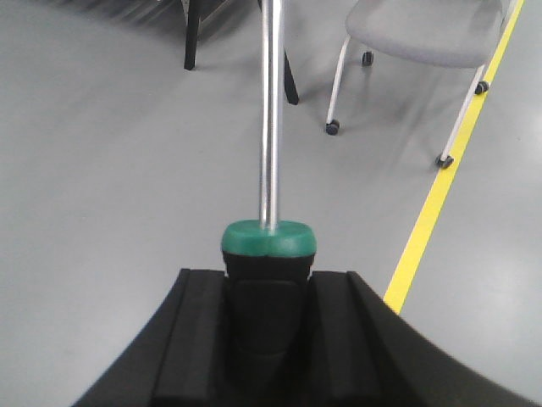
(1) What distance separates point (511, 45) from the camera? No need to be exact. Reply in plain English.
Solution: The distance from the camera to point (511, 45) is 79 inches.
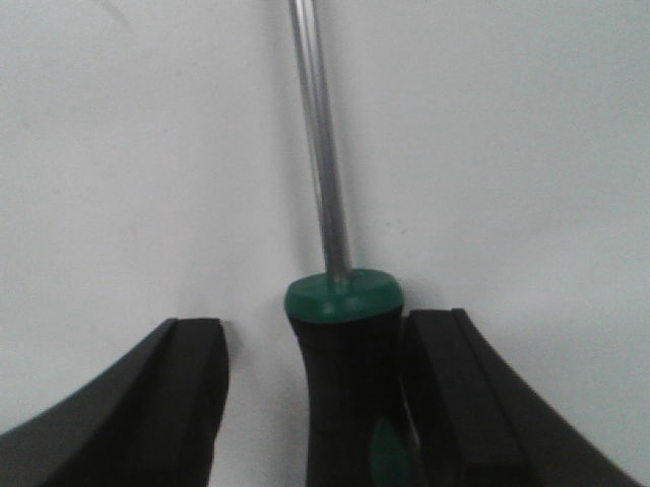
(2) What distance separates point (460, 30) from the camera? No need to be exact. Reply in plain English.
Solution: The distance from the camera to point (460, 30) is 5 inches.
